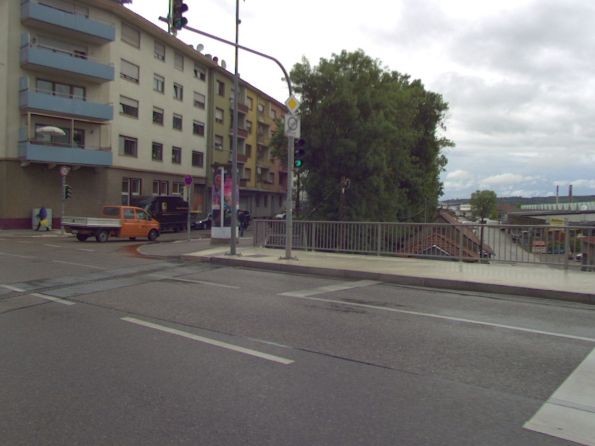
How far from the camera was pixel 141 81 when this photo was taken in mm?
40438

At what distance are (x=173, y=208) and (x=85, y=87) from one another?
10415 mm

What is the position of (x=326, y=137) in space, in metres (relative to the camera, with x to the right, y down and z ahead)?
(1.97, -5.69, 34.09)

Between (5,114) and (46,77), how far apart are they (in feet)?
11.8

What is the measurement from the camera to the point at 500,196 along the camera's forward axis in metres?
12.3

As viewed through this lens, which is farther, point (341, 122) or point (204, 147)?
point (204, 147)

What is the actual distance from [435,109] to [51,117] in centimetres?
4389

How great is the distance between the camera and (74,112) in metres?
33.4

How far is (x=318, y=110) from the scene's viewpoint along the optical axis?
34140 millimetres

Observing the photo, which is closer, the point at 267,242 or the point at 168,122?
the point at 267,242

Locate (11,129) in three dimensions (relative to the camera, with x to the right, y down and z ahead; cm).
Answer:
(-1860, -590, 3196)

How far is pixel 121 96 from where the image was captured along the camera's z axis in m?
38.1

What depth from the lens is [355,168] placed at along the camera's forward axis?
33657 mm

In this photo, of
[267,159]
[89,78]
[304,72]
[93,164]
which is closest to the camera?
[304,72]

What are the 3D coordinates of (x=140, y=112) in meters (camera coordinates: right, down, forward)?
(-12.89, -8.83, 40.65)

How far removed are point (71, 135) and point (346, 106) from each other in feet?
60.9

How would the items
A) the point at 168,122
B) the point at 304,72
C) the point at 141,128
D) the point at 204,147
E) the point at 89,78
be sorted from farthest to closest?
the point at 204,147
the point at 168,122
the point at 141,128
the point at 89,78
the point at 304,72

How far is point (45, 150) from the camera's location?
3371 centimetres

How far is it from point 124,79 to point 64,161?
8199 millimetres

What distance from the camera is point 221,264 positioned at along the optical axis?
21.3 meters

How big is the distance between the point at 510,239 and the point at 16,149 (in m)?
31.4

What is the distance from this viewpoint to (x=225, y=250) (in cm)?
2141

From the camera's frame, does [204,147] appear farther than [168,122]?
Yes
